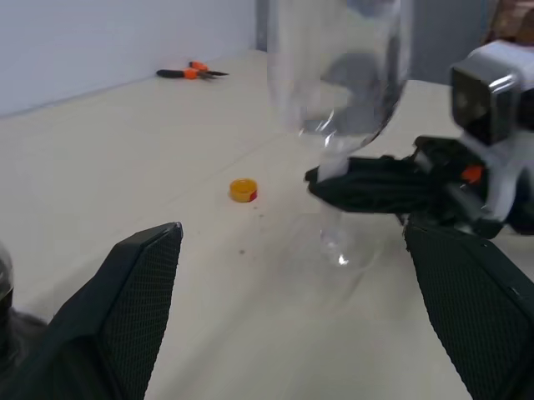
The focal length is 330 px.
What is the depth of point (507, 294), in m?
0.063
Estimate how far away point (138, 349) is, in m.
0.069
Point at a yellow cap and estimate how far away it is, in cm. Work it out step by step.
Pixel: (244, 189)
Edges: (229, 190), (257, 190)
Apparent span = 257 - 229 = 28 px
Real span ≈ 2.9 cm
Depth = focal length × real span / apparent span = 330 × 2.9 / 28 = 34.2 cm
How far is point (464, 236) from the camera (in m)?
0.080
